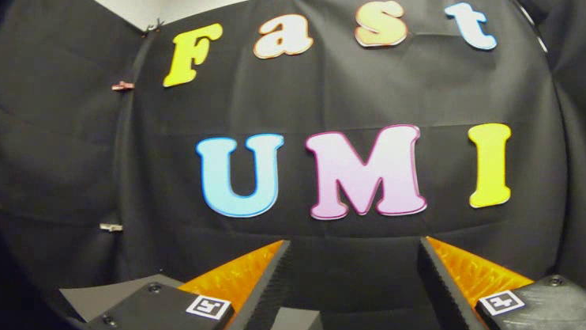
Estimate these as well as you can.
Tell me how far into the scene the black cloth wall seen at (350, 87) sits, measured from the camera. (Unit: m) The black cloth wall seen at (350, 87) sits 0.832 meters from the camera.
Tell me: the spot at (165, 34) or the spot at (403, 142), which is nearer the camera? When the spot at (165, 34) and the spot at (403, 142) are compared by distance to the camera, the closer is the spot at (403, 142).
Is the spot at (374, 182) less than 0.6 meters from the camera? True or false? False.
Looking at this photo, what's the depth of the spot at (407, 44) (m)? The spot at (407, 44) lies at roughly 0.794 meters from the camera.
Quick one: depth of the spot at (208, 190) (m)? From the lens, the spot at (208, 190) is about 0.936 meters away.
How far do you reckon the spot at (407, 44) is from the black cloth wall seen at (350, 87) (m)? The distance separating the spot at (407, 44) and the black cloth wall seen at (350, 87) is roughly 0.316 meters.
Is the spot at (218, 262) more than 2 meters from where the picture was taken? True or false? False.
